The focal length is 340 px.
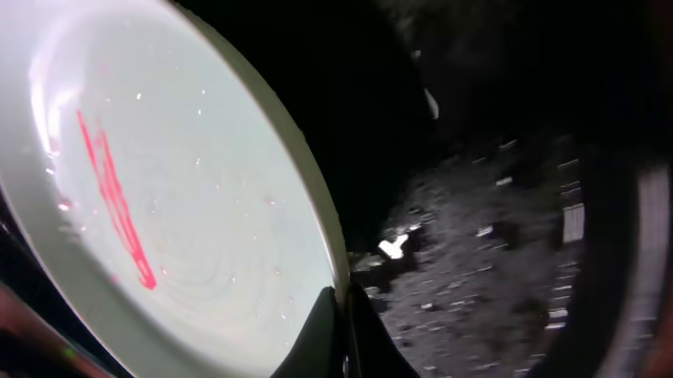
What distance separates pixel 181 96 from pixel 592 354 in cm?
17.0

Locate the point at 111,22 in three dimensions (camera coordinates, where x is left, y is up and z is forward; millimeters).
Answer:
(76, 56, 115)

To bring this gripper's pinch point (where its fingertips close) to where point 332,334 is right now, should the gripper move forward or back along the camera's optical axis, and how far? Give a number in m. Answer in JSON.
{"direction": "back", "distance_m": 0.027}

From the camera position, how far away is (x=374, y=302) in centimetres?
14.8

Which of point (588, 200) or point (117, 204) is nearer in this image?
point (588, 200)

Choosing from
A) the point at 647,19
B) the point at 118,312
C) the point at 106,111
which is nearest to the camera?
the point at 647,19

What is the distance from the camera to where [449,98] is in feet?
0.318

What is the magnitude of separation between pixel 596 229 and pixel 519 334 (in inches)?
2.03

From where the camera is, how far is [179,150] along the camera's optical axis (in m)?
0.127

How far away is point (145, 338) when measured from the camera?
0.173 metres

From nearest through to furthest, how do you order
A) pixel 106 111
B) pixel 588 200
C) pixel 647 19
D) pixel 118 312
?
pixel 647 19
pixel 588 200
pixel 106 111
pixel 118 312

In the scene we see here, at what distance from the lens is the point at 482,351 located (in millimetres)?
139

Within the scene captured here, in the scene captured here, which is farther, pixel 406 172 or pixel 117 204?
pixel 117 204

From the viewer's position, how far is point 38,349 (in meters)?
0.352

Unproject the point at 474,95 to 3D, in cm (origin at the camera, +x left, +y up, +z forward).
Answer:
(-3.9, 2.6, 9.4)

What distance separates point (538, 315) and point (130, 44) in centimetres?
17.2

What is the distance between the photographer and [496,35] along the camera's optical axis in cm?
8.6

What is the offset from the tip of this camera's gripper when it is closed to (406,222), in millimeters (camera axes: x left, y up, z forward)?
(-26, 23, 27)

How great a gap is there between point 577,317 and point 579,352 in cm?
1.7

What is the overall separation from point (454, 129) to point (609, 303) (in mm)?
77

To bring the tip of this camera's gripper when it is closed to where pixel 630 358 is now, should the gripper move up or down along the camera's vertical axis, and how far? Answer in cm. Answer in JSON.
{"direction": "down", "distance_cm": 2.3}

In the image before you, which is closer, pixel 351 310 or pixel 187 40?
pixel 351 310

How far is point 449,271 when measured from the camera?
0.413ft

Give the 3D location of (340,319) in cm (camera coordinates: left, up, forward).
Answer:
(-0.2, -3.1, 8.0)

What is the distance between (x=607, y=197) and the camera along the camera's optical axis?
9.6 centimetres

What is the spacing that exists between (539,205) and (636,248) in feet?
0.098

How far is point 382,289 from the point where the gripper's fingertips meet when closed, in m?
0.052
